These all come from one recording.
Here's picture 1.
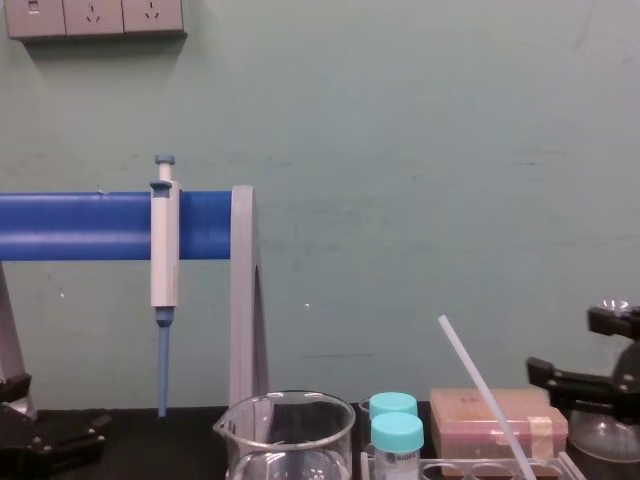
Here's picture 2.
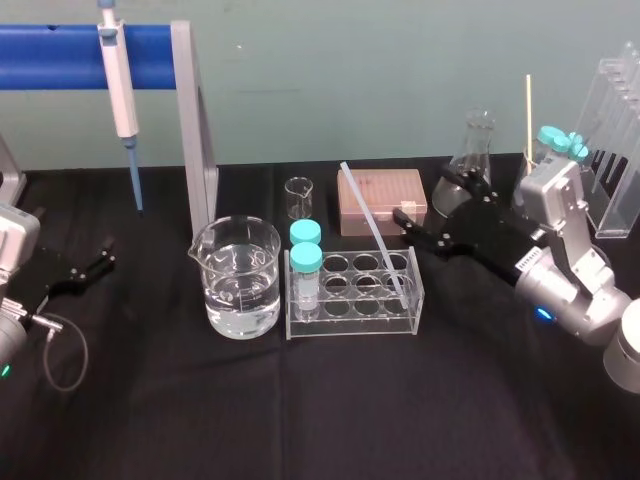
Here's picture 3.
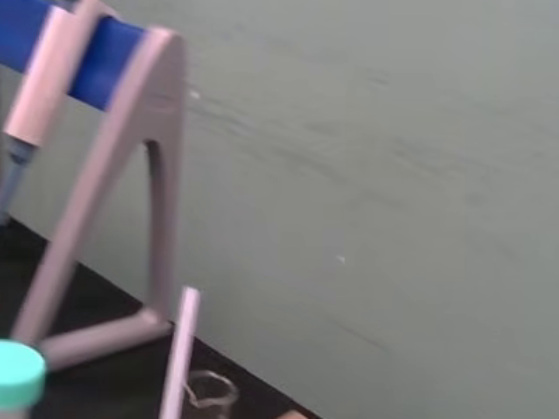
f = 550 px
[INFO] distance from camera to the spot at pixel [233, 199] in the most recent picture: 83.5cm
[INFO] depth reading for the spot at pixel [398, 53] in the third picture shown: 69.7cm
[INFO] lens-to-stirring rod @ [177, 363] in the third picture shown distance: 22.6cm
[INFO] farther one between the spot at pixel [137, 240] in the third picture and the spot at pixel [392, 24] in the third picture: the spot at pixel [137, 240] in the third picture
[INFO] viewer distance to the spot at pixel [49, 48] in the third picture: 40.9cm
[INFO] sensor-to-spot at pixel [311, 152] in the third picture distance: 76.4cm
